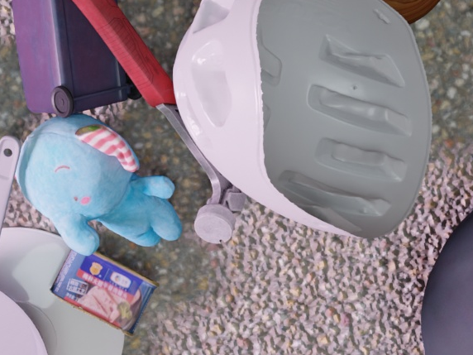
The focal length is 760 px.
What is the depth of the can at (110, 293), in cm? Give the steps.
Endpoints: (62, 266), (144, 310)
Actual span ≈ 9.5 cm
Span in the image = √((144 − 62)² + (310 − 266)²) = 93 px
Depth = focal length × actual span / span in the image = 760 × 9.5 / 93 = 77.6 cm
